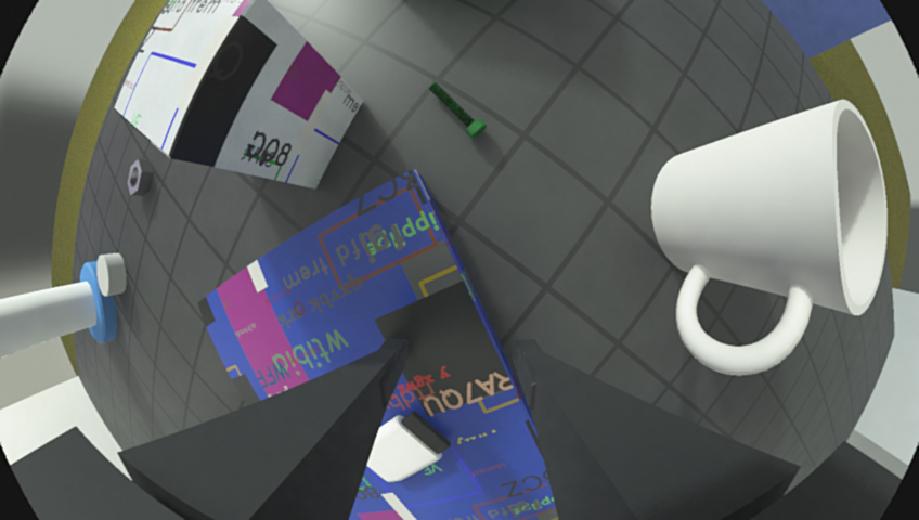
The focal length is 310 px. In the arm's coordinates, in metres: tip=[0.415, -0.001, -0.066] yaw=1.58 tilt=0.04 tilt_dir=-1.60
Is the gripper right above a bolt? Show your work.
Bolt: at (461, 114)
Going straight down, the gripper lands at: (460, 350)
Offset right in the picture ≈ 0.001 m
Offset up in the picture ≈ 0.104 m
Picture right, in the arm's axes = (cos(yaw), sin(yaw)) = (cos(1.58), sin(1.58)) = (-0.009, 1.000)
Picture up, in the arm's axes = (-sin(yaw), cos(yaw)) = (-1.000, -0.009)
Move = offset right · picture right + offset up · picture up = 0.001 · (-0.009, 1.000) + 0.104 · (-1.000, -0.009) = (-0.104, 0.000) m
New position = tip + move = (0.415, -0.001) + (-0.104, 0.000) = (0.311, -0.001) m
Distance to move = √((-0.104)² + 0.000²) = 0.104 m
Lined up (within 0.02 m)? 0.104 ≥ 0.02, so no
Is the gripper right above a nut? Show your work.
Nut: at (143, 178)
Going straight down, the gripper lands at: (460, 350)
Offset right in the picture ≈ -0.246 m
Offset up in the picture ≈ 0.102 m
Picture right, in the arm's axes = (cos(yaw), sin(yaw)) = (cos(1.58), sin(1.58)) = (-0.009, 1.000)
Picture up, in the arm's axes = (-sin(yaw), cos(yaw)) = (-1.000, -0.009)
Move = offset right · picture right + offset up · picture up = -0.246 · (-0.009, 1.000) + 0.102 · (-1.000, -0.009) = (-0.100, -0.247) m
New position = tip + move = (0.415, -0.001) + (-0.100, -0.247) = (0.315, -0.248) m
Distance to move = √((-0.100)² + (-0.247)²) = 0.266 m
Lined up (within 0.02 m)? 0.266 ≥ 0.02, so no
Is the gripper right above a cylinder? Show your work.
Cylinder: at (115, 274)
Going straight down, the gripper lands at: (460, 350)
Offset right in the picture ≈ -0.309 m
Offset up in the picture ≈ 0.026 m
Picture right, in the arm's axes = (cos(yaw), sin(yaw)) = (cos(1.58), sin(1.58)) = (-0.009, 1.000)
Picture up, in the arm's axes = (-sin(yaw), cos(yaw)) = (-1.000, -0.009)
Move = offset right · picture right + offset up · picture up = -0.309 · (-0.009, 1.000) + 0.026 · (-1.000, -0.009) = (-0.023, -0.309) m
New position = tip + move = (0.415, -0.001) + (-0.023, -0.309) = (0.392, -0.310) m
Distance to move = √((-0.023)² + (-0.309)²) = 0.310 m
Lined up (within 0.02 m)? 0.310 ≥ 0.02, so no
